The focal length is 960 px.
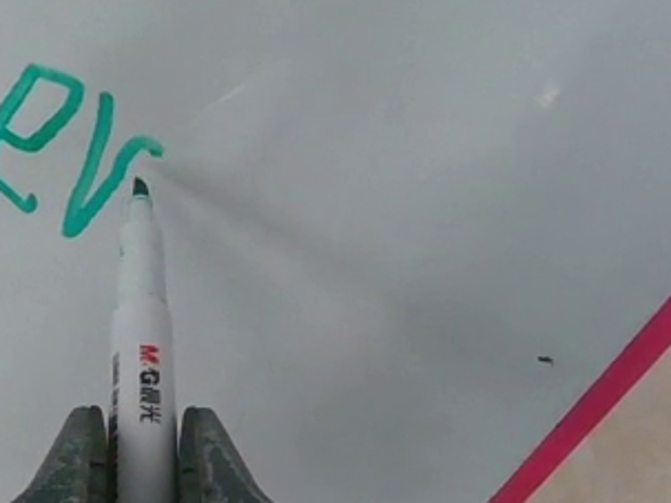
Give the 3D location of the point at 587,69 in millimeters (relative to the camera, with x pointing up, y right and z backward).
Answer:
(29, 39, -162)

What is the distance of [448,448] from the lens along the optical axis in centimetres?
21.5

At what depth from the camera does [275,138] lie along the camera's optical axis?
17.9 centimetres

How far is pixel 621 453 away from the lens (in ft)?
1.188

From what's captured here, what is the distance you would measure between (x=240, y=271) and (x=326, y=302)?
0.74 inches

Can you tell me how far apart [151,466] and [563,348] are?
4.17 inches

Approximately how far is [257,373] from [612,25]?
0.340 ft

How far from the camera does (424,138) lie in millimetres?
174

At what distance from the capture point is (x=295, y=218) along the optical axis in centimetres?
18.8

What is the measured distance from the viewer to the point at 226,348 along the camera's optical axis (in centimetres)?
21.3

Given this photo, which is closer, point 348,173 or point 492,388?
point 348,173

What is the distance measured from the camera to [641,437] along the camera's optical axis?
36.4 cm

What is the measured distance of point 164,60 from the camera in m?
0.174

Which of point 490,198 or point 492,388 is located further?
point 492,388

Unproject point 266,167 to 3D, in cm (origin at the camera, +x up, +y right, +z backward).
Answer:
(1.6, -1.4, -18.3)

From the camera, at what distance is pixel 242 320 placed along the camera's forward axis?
206mm

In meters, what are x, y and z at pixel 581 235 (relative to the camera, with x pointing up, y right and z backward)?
(0.002, 0.043, -0.179)

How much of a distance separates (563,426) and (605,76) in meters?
0.078

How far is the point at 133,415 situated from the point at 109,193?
0.257 ft

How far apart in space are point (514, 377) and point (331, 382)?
0.127ft
